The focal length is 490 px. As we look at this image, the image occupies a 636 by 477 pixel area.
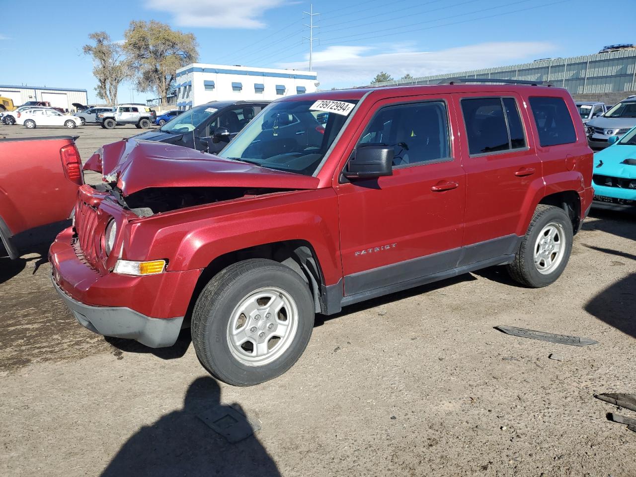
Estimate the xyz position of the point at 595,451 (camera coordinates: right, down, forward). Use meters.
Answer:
(1.46, 1.12, 2.58)

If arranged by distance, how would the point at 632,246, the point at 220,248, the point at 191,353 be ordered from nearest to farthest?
the point at 220,248 → the point at 191,353 → the point at 632,246

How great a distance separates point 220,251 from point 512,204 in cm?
272

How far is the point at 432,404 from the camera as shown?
301 cm

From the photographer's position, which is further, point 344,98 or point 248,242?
point 344,98

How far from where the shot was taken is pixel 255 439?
2.71m

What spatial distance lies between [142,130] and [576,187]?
125 ft

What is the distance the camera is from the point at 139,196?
341 centimetres

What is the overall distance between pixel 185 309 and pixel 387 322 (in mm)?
1874

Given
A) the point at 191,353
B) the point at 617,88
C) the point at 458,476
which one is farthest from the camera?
the point at 617,88

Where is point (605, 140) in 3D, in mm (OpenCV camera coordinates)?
(8354, -2838, 14305)

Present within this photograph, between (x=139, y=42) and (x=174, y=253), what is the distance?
240ft

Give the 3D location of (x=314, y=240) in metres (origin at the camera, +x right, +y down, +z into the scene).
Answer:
(-0.02, 0.01, 3.26)

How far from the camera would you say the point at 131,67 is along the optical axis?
69062 millimetres

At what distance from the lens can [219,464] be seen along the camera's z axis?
99.3 inches

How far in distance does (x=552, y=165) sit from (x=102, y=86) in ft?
254

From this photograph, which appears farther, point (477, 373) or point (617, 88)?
point (617, 88)

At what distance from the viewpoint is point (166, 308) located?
2881 mm

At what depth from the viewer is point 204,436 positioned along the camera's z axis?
2.74m

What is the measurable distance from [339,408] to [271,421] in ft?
1.37

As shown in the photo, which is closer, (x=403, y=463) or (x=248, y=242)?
(x=403, y=463)

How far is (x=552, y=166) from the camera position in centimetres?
459

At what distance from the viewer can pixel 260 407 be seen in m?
3.00
